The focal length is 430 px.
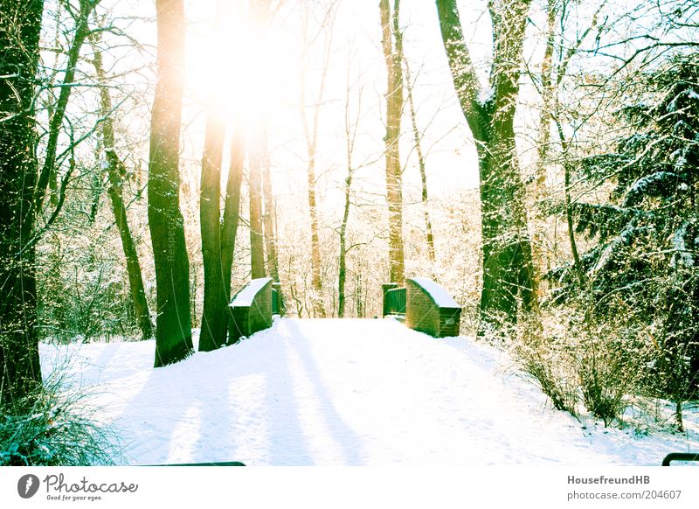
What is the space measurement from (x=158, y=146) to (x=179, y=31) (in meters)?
1.75

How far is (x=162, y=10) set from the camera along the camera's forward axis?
6.30 metres

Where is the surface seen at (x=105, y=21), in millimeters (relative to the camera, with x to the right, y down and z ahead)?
(-3364, -3207, 5855)

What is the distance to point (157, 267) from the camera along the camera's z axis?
22.7ft

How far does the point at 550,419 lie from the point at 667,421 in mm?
991

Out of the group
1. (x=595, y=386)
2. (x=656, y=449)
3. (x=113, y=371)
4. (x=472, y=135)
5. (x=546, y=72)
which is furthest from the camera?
(x=472, y=135)

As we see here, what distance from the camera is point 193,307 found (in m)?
20.5

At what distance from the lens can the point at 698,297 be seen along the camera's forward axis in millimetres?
3742

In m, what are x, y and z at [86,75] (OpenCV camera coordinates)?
(-2.71, -1.84, 4.38)

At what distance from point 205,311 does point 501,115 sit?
6.06 m

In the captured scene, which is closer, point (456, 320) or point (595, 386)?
point (595, 386)

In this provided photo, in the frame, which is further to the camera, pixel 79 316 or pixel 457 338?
pixel 79 316

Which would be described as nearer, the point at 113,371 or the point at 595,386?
the point at 595,386

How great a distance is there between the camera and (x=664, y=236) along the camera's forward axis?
3.93 metres

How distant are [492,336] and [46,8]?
6.27 m

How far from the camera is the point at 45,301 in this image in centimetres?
740

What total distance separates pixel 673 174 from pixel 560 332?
1771 millimetres

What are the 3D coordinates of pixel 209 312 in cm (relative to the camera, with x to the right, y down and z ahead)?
(-254, 105, 769)

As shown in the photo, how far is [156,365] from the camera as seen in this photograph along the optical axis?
669 centimetres

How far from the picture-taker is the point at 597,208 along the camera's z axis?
4691 millimetres

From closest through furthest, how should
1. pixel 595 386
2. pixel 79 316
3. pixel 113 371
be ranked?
pixel 595 386 → pixel 113 371 → pixel 79 316

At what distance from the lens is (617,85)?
3.71 metres

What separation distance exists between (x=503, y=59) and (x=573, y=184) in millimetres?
2049
